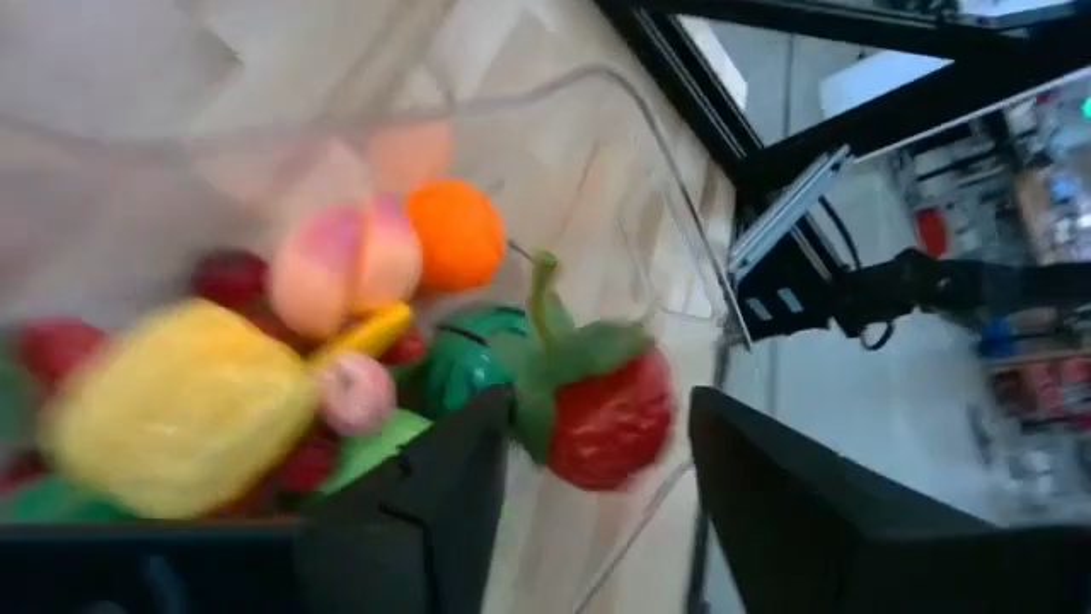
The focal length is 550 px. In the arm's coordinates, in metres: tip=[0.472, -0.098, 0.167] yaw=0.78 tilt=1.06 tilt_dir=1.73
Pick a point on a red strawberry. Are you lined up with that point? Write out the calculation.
Red strawberry: pixel (612, 415)
Spot straight below the gripper: (600, 409)
Error right in the image ~ -0.005 m, after correcting for the viewing angle (in raw pixels, the point is right of the landing spot)
Error up in the image ~ -0.004 m
Image right, in the arm's axes = (cos(yaw), sin(yaw)) = (cos(0.78), sin(0.78)) = (0.711, 0.703)
Image up, in the arm's axes = (-sin(yaw), cos(yaw)) = (-0.703, 0.711)
Move = error right * image right + error up * image up = -0.005 * (0.711, 0.703) + (-0.004) * (-0.703, 0.711) = (-0.001, -0.006) m
Goal = tip + move = (0.472, -0.098) + (-0.001, -0.006) = (0.471, -0.104) m
Length of the move = sqrt((-0.001)**2 + (-0.006)**2) = 0.006 m
Lined up (within 0.02 m)? 0.006 < 0.02, so yes
